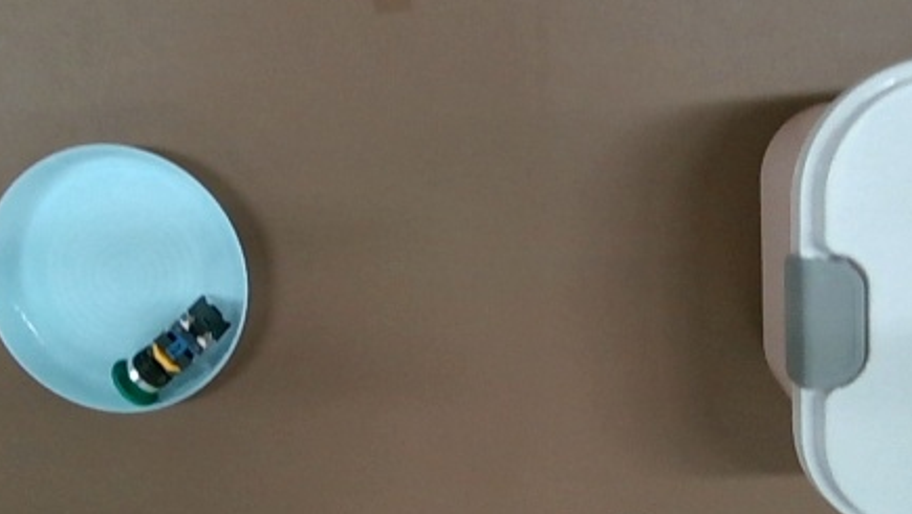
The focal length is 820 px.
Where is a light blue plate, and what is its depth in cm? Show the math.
Pixel: (107, 240)
Opposite edges: (115, 145), (115, 412)
Span in pixels = 412 − 145 = 267 px
Physical span ≈ 18.3 cm
Depth = focal length × physical span ÷ span in pixels = 820 × 18.3 ÷ 267 = 56.2 cm
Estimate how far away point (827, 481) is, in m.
0.400
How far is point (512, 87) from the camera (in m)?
0.527
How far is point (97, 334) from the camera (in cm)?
57.3
